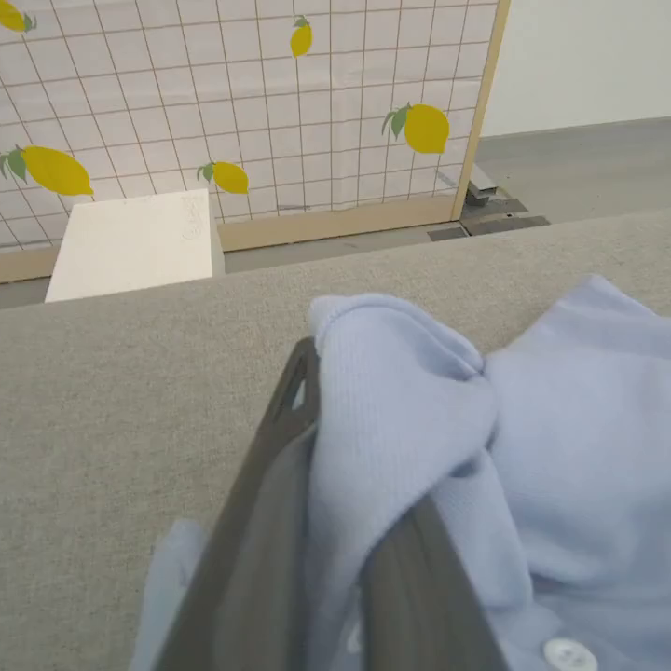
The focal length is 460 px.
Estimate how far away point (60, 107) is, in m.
0.62
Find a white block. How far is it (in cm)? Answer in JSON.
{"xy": [133, 242], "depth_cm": 67.5}
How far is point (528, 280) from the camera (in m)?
0.28
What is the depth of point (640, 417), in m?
0.16
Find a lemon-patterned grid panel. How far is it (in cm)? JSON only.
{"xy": [90, 94], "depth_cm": 61.8}
